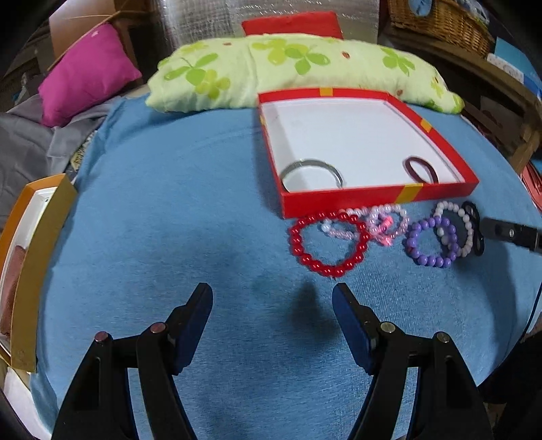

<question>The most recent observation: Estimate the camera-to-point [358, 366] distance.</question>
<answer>Maybe 11.4 centimeters.</answer>
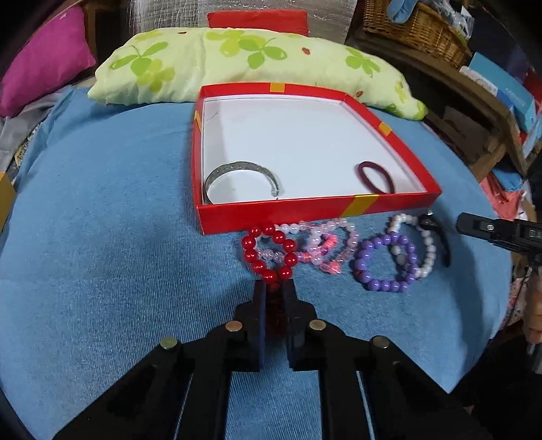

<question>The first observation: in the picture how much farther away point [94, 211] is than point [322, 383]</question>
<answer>I'd say 11.6 centimeters.</answer>
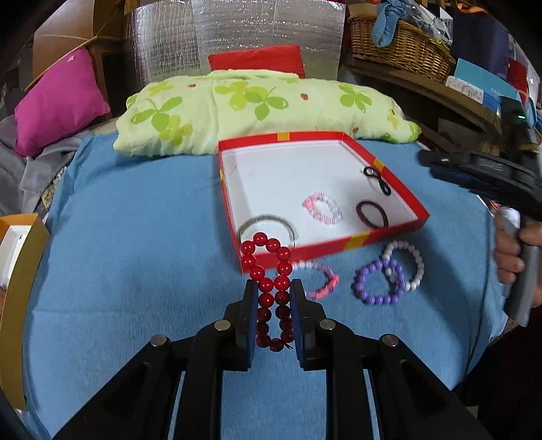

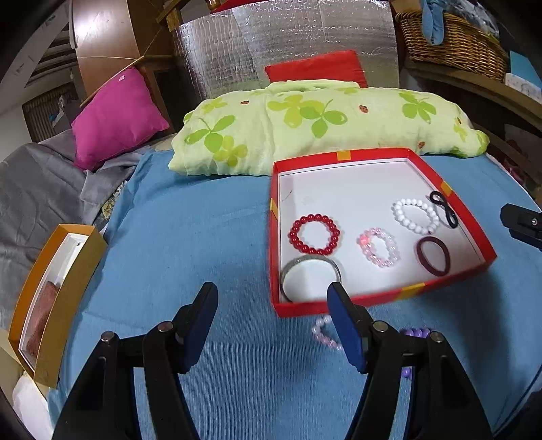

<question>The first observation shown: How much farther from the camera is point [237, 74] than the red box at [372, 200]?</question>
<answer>Point [237, 74] sits 12.5 centimeters further back.</answer>
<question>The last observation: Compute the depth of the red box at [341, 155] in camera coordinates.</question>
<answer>It's 33.6 centimeters away.</answer>
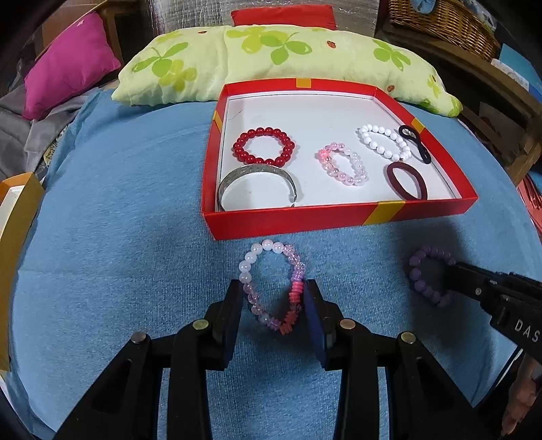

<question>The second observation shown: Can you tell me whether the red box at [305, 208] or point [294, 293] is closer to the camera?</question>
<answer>Point [294, 293] is nearer.</answer>
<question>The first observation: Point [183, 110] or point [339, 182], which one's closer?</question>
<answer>Going with point [339, 182].</answer>
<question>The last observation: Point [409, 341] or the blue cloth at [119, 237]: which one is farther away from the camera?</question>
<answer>It would be the blue cloth at [119, 237].</answer>
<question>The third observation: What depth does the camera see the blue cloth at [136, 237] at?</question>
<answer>Estimated at 23.3 centimeters.</answer>
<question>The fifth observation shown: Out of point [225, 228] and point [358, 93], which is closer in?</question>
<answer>Point [225, 228] sits closer.</answer>
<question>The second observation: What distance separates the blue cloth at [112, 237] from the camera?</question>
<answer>Roughly 13.4 centimeters.</answer>
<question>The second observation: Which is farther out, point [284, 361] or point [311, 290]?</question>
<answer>Point [311, 290] is more distant.</answer>
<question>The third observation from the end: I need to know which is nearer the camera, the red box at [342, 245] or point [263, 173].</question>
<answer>That would be the red box at [342, 245].</answer>
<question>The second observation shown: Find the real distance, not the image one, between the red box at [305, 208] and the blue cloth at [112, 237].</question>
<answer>15.7 centimeters or so.</answer>
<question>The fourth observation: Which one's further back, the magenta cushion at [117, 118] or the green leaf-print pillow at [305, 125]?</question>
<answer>It would be the magenta cushion.</answer>
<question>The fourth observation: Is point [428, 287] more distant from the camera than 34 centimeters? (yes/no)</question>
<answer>No.</answer>
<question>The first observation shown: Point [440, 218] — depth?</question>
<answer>Approximately 15.3 centimeters.</answer>
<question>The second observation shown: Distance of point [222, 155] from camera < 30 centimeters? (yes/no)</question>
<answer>Yes.</answer>
